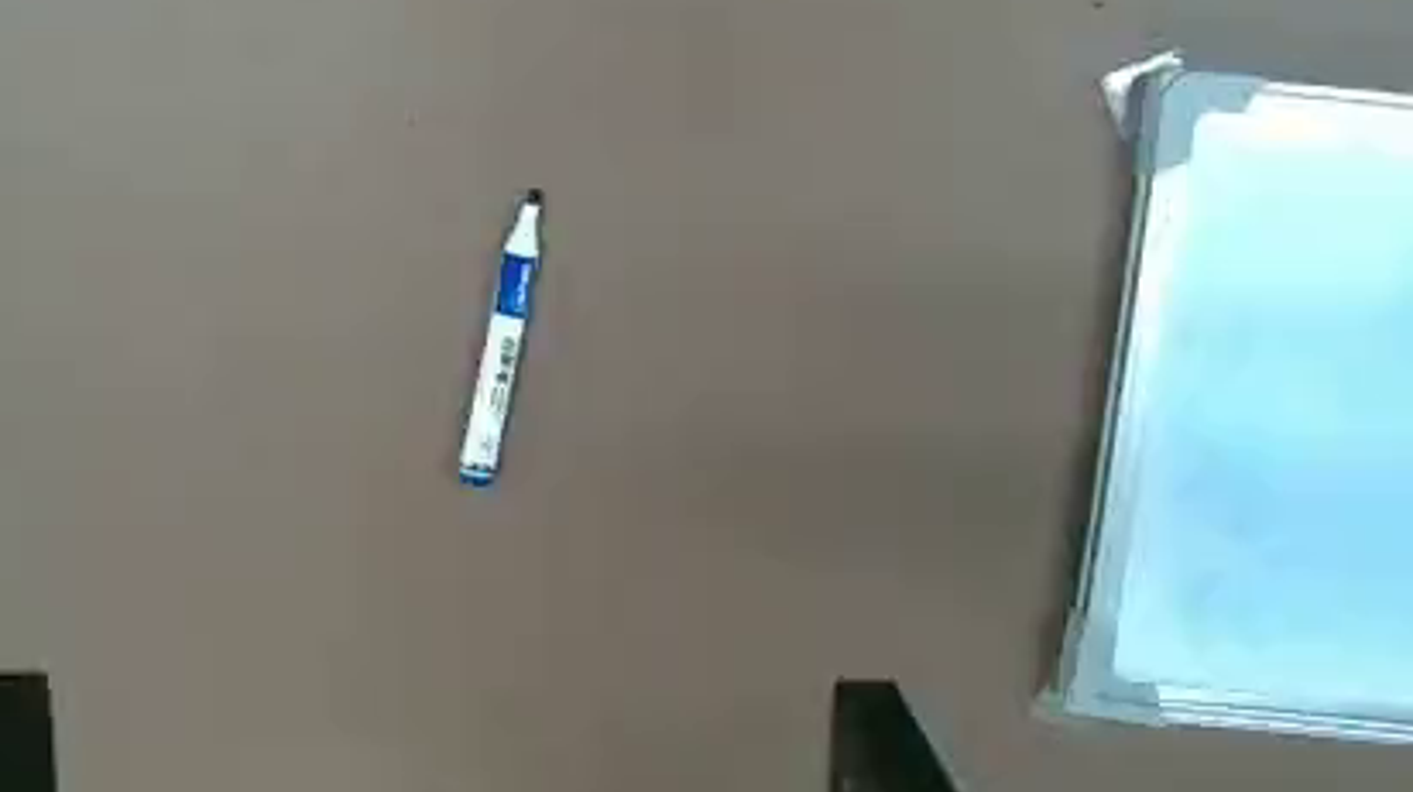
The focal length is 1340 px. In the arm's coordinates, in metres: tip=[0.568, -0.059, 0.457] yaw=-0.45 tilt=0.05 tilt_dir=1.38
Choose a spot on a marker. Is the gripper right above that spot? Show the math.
Marker: pixel (519, 258)
Spot straight below the gripper: (530, 298)
Gap right in the image ~ -0.006 m
Gap up in the image ~ 0.018 m
Image right, in the arm's axes = (cos(yaw), sin(yaw)) = (cos(-0.45), sin(-0.45)) = (0.900, -0.435)
Image up, in the arm's axes = (-sin(yaw), cos(yaw)) = (0.435, 0.900)
Move = gap right * image right + gap up * image up = -0.006 * (0.900, -0.435) + 0.018 * (0.435, 0.900) = (0.002, 0.019) m
Goal = tip + move = (0.568, -0.059) + (0.002, 0.019) = (0.570, -0.040) m
Length of the move = sqrt(0.002**2 + 0.019**2) = 0.019 m
Lined up (within 0.02 m)? 0.019 < 0.02, so yes
